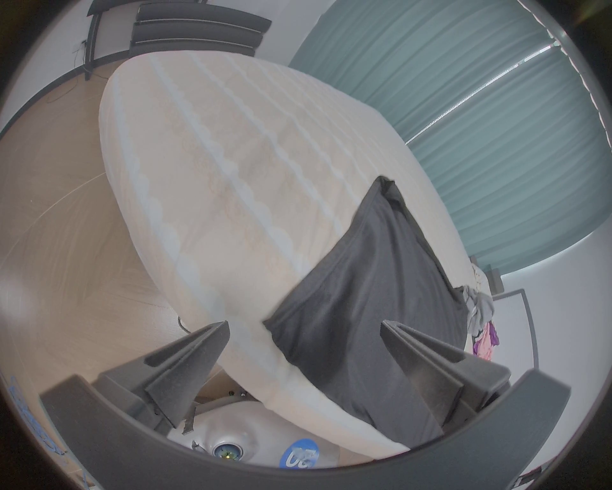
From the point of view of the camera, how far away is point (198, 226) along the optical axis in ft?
0.37

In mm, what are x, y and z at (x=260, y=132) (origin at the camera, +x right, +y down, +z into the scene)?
(-56, -143, 179)

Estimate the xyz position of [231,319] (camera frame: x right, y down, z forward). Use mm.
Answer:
(-53, 53, 107)

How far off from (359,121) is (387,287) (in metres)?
0.55

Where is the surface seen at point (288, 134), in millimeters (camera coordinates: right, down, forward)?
(-24, -159, 208)

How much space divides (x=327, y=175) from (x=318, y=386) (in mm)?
244

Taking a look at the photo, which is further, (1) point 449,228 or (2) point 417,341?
(1) point 449,228

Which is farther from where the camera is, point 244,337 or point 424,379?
point 244,337

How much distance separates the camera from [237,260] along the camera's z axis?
0.397 feet

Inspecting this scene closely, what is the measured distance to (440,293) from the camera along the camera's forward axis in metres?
0.31

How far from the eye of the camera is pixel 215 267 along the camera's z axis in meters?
0.11

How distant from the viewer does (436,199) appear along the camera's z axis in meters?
0.80

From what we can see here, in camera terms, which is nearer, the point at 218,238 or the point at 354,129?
the point at 218,238

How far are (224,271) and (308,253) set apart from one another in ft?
0.26

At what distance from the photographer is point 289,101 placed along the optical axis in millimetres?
257

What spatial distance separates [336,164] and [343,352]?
25.6 cm

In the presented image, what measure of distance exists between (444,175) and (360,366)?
1725 mm

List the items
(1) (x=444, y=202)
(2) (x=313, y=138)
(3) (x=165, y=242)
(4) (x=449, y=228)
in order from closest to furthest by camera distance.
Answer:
(3) (x=165, y=242) < (2) (x=313, y=138) < (4) (x=449, y=228) < (1) (x=444, y=202)

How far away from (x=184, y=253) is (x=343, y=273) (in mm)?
145

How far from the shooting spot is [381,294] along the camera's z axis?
0.629 ft

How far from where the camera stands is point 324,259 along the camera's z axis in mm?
165

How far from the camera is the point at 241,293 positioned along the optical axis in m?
0.12

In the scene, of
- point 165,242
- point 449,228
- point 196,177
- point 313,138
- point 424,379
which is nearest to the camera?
point 424,379
